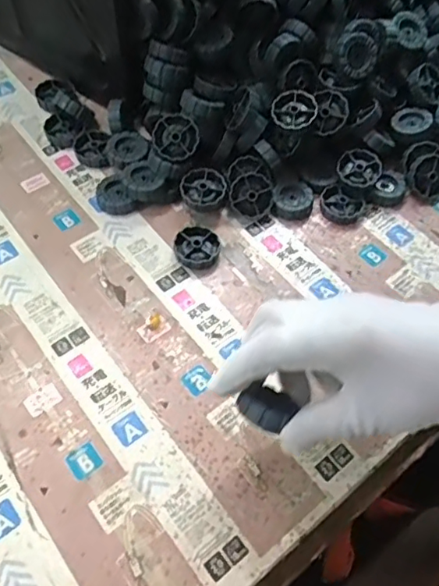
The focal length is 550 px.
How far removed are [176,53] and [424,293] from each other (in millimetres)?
296

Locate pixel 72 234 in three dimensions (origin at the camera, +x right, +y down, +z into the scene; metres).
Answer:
(-0.127, -0.051, 0.478)

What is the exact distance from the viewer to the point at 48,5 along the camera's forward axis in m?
0.515

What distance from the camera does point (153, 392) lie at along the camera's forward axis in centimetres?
40.5

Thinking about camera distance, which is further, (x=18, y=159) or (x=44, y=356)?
(x=18, y=159)

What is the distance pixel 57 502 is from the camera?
363mm

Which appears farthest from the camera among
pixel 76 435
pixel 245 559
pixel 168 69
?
pixel 168 69

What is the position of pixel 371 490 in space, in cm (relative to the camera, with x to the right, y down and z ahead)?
(10.6, 13.7, 38.3)

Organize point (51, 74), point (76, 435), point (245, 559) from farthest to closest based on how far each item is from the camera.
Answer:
1. point (51, 74)
2. point (76, 435)
3. point (245, 559)

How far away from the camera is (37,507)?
36.1 cm

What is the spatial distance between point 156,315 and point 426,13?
370 mm

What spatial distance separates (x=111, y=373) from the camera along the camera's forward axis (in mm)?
413

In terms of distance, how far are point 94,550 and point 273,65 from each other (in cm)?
40.4

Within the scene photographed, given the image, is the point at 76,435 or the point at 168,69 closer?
the point at 76,435

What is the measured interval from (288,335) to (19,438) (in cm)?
20.6

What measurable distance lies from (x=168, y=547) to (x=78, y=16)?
44.6 cm

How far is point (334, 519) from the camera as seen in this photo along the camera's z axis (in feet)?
1.211

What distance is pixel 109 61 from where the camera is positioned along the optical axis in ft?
1.656

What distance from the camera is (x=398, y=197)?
1.629ft

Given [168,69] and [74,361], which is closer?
[74,361]

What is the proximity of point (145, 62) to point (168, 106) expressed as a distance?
42mm

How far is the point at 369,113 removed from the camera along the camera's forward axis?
486 millimetres

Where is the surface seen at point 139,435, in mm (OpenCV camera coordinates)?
(-56, 99, 388)
